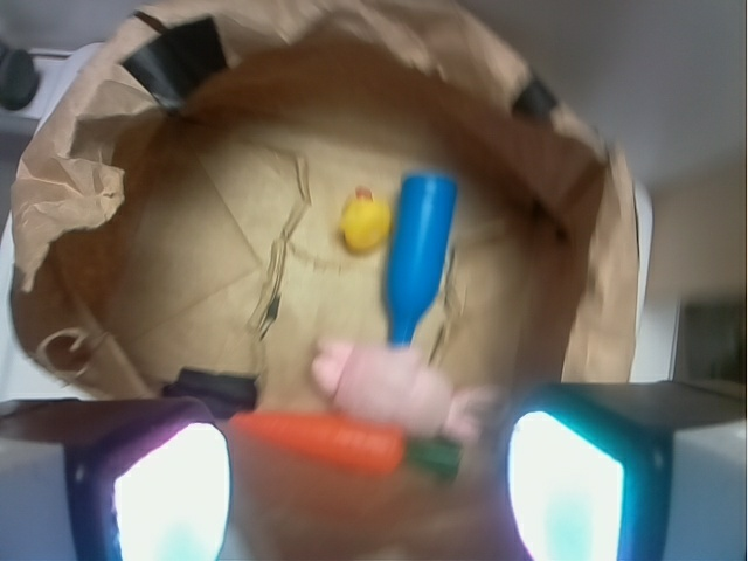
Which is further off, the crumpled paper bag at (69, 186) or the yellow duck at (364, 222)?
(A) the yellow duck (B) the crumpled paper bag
A
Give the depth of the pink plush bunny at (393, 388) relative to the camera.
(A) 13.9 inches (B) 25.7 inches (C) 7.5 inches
C
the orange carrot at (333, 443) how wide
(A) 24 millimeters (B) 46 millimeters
A
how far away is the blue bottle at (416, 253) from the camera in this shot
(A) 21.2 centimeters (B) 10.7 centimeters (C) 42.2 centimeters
A
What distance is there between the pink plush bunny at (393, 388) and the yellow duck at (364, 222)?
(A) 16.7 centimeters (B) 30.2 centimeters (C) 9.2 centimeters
C
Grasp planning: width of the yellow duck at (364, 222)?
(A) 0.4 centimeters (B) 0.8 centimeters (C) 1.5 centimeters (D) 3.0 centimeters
D
